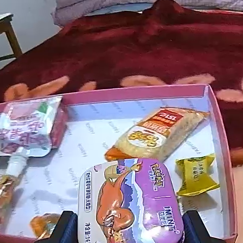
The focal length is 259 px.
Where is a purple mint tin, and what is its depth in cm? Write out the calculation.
Location: (131, 208)
Edges: (78, 214), (180, 211)
Size in pixels = sqrt((180 - 78)^2 + (214 - 211)^2) = 102 px
Real size ≈ 4.6 cm
Distance from the camera = focal length * real size / size in pixels = 259 * 4.6 / 102 = 11.7 cm
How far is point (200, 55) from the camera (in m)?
0.42
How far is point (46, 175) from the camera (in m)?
0.23
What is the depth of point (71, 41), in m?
0.65
